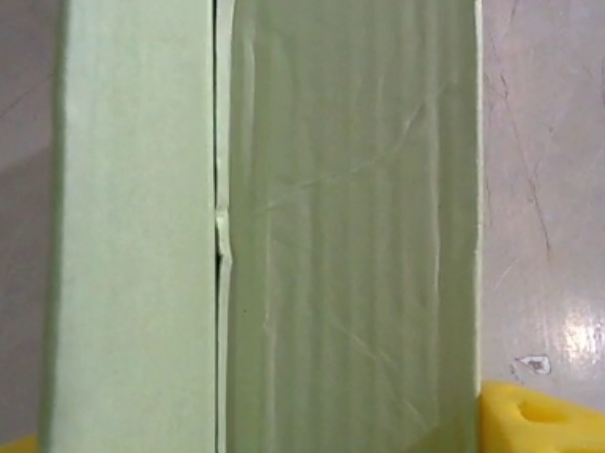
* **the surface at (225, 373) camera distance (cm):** 8.2
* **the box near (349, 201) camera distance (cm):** 8.2
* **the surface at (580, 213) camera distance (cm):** 19.3
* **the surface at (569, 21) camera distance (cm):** 19.4
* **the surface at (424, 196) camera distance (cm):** 8.3
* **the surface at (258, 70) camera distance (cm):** 8.1
